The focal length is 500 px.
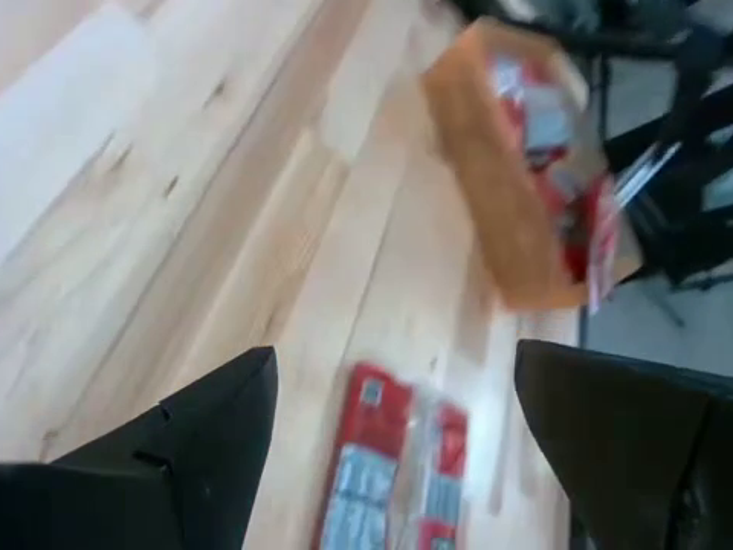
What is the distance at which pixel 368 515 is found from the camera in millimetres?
293

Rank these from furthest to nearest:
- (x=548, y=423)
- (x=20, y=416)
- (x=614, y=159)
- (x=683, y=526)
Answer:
(x=614, y=159), (x=20, y=416), (x=548, y=423), (x=683, y=526)

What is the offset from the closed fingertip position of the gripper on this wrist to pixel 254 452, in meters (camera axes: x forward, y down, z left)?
(-0.022, 0.012, 0.027)

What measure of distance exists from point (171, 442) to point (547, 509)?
455 mm

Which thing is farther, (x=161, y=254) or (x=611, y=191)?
(x=611, y=191)

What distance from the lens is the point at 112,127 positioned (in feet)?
0.82

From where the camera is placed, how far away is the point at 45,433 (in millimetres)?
193

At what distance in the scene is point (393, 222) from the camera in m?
0.39

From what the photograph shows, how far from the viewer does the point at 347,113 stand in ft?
1.25

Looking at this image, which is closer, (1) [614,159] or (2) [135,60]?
(2) [135,60]

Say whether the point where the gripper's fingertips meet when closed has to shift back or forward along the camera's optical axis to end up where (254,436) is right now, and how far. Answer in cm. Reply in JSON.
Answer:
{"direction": "back", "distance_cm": 2.3}

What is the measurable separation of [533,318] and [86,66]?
1.400 feet

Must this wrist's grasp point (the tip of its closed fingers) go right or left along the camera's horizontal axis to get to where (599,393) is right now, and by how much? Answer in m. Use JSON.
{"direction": "right", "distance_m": 0.031}

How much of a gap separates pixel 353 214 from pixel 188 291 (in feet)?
0.47

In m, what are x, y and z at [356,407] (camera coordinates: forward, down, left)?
(0.310, 0.083, 0.007)

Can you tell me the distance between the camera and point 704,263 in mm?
808

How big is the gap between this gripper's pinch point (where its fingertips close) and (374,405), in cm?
22.1

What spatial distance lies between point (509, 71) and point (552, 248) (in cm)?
16.5

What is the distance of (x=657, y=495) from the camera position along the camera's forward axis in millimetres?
65

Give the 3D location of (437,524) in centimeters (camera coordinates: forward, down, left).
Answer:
(33.3, 16.9, -4.8)

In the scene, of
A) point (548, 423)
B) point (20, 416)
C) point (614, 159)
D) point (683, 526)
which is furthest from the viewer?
point (614, 159)

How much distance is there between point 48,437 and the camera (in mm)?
193

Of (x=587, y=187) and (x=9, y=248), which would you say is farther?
(x=587, y=187)

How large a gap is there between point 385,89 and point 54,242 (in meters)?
0.30

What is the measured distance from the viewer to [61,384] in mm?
202

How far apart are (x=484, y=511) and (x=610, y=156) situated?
491 millimetres

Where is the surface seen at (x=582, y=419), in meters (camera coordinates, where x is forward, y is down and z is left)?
(0.082, 0.024, -0.035)
